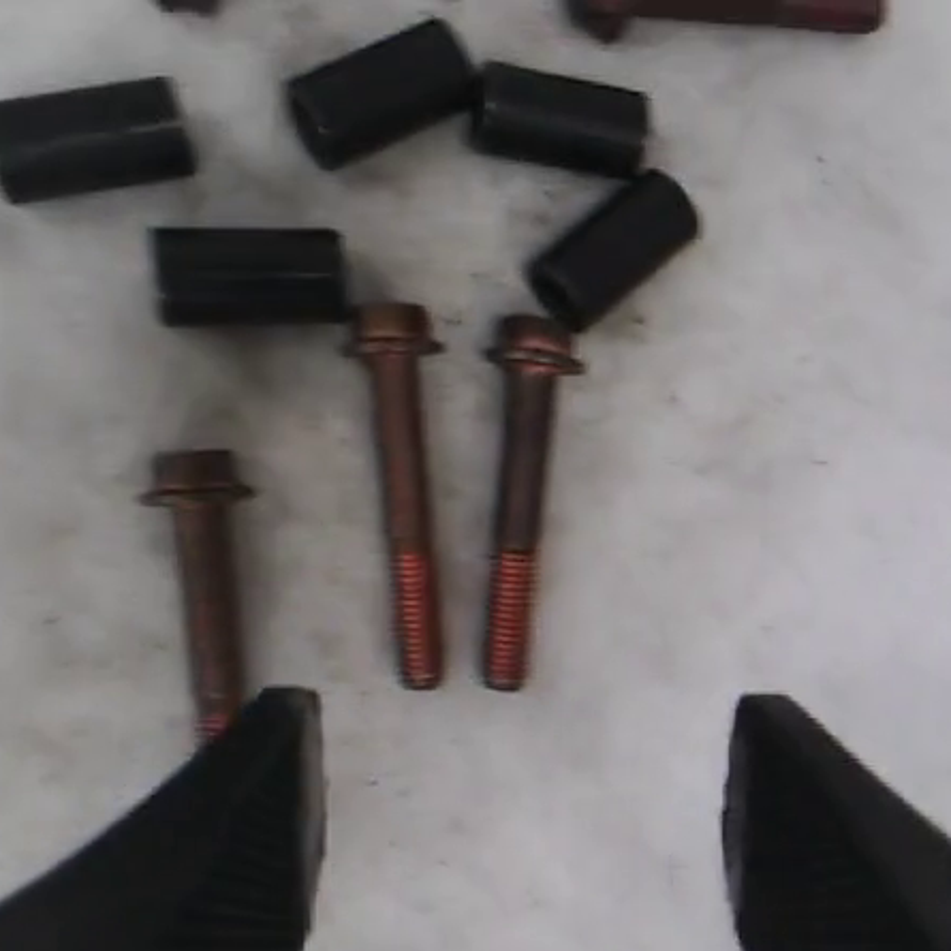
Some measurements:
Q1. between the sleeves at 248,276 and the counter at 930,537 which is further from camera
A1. Checking the sleeves at 248,276 against the counter at 930,537, the farther from the camera turns out to be the counter.

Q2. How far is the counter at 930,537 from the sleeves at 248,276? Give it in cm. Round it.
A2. Going straight from the counter at 930,537 to the sleeves at 248,276 covers 16 cm.

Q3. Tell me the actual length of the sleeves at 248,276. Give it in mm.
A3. At full length, the sleeves at 248,276 measures close to 33 mm.

